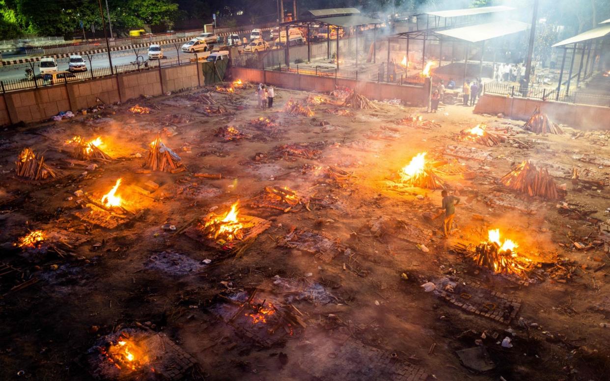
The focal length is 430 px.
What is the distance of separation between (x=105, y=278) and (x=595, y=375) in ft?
34.5

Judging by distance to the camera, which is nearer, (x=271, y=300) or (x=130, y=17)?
(x=271, y=300)

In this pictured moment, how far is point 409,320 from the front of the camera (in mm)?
8969

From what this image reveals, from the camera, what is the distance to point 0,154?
19.2 meters

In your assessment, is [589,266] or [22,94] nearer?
[589,266]

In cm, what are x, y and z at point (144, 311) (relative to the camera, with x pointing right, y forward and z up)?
(-348, 928, -263)

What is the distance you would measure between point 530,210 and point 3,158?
2112 cm

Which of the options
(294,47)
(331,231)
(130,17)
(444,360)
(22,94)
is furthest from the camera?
(130,17)

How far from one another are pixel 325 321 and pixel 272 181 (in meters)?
7.96

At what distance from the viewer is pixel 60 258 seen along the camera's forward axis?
37.2ft

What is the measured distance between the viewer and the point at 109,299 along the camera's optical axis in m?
9.71

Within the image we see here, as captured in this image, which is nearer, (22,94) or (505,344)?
(505,344)

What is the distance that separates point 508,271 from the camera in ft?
34.4

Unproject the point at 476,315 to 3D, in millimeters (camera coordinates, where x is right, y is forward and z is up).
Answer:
(3659, 9117, -2675)

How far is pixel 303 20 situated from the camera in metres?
35.1

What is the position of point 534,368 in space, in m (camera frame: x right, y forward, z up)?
(4.12, 7.69, -3.21)

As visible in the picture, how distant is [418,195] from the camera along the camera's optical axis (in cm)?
1462

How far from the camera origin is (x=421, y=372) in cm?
754

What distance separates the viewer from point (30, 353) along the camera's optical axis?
8102mm

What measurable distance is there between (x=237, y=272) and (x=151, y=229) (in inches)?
152

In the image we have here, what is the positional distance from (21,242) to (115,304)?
4.70 m

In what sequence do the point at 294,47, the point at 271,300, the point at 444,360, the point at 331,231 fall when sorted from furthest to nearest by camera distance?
the point at 294,47 > the point at 331,231 > the point at 271,300 > the point at 444,360

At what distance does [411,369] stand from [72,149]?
59.8 feet
